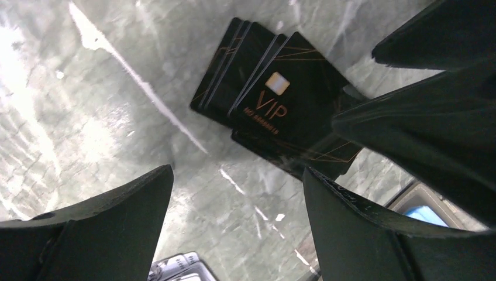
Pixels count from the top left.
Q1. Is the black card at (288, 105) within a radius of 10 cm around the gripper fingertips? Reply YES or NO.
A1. YES

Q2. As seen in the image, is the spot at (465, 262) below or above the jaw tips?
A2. below

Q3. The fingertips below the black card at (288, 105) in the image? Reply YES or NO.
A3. YES

